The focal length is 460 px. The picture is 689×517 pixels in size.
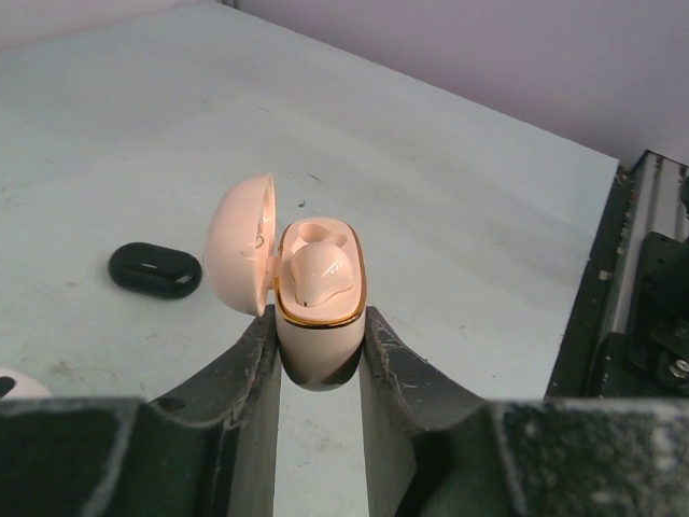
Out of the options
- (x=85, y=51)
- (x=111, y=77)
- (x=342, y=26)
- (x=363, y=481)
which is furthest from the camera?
(x=342, y=26)

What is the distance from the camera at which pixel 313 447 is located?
27.5cm

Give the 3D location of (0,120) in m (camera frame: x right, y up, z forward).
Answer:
(-0.348, 0.140, 0.455)

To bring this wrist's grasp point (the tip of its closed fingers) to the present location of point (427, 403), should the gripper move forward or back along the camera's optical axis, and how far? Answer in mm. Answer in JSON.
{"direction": "back", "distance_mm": 75}

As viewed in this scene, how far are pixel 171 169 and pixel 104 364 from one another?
21.7 cm

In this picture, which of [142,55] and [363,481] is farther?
[142,55]

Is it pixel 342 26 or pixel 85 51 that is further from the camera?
pixel 342 26

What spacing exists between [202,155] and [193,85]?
0.16 metres

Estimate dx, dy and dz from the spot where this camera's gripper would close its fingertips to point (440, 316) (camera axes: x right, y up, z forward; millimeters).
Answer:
(82, -27, 216)

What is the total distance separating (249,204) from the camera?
10.9 cm

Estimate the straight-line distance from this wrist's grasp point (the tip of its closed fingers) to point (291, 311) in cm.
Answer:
4.3

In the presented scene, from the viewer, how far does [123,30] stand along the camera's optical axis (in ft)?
2.14

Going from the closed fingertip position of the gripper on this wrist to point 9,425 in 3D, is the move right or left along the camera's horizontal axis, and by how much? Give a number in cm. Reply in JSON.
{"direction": "left", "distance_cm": 1.8}

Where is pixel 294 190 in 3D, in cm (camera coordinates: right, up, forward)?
(-4.9, 6.6, 45.0)

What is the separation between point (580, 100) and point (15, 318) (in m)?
0.69

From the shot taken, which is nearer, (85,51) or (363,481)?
(363,481)

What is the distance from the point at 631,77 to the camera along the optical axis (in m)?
0.60

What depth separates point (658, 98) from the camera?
1.954 feet

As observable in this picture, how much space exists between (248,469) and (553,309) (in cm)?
37.5

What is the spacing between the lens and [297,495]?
253mm

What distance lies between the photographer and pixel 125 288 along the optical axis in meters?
0.33

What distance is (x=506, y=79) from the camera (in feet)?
2.21

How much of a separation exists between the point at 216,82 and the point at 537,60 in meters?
0.43

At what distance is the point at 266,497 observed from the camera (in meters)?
0.09

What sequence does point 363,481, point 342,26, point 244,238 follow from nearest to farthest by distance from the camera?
point 244,238
point 363,481
point 342,26

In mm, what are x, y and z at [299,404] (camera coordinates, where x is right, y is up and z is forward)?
(-28, -93, 293)

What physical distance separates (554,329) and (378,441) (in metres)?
0.33
